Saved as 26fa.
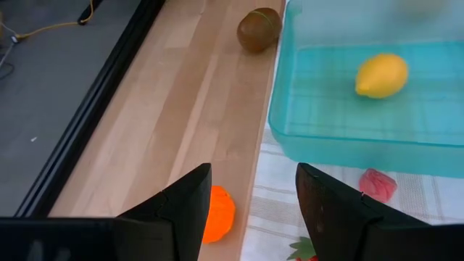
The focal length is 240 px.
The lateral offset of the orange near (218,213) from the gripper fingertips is 24 mm left.
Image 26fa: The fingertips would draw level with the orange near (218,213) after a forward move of 70 mm.
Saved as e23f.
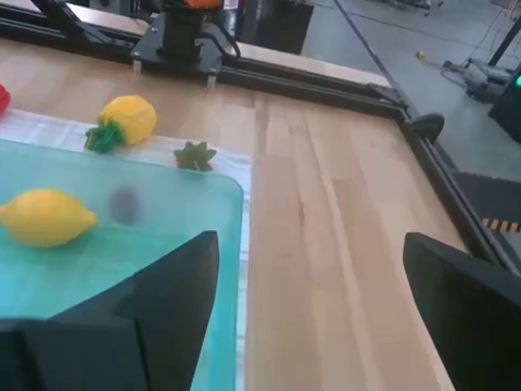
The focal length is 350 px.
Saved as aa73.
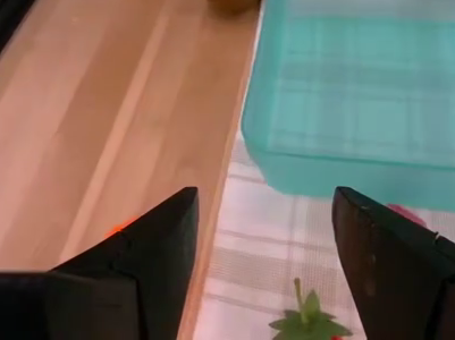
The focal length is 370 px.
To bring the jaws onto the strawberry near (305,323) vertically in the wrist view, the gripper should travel 107 mm down.
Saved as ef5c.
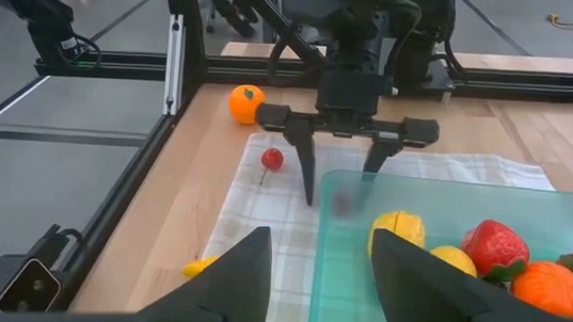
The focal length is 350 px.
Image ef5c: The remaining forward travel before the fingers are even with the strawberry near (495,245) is 147 mm.
